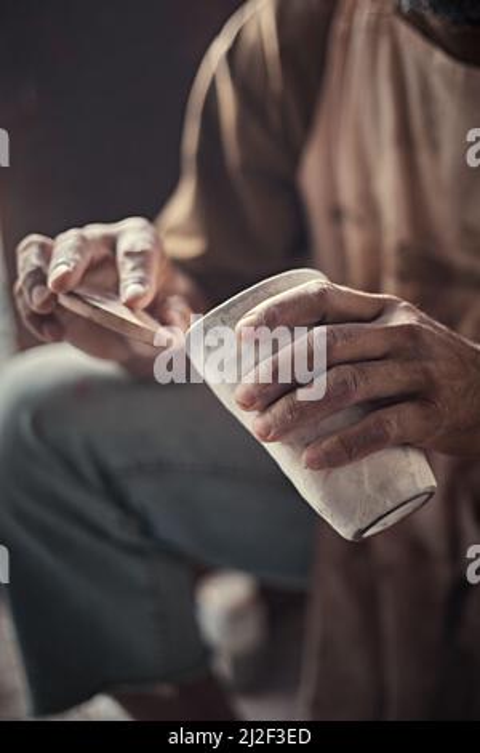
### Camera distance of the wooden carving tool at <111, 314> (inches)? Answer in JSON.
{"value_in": 38.8}

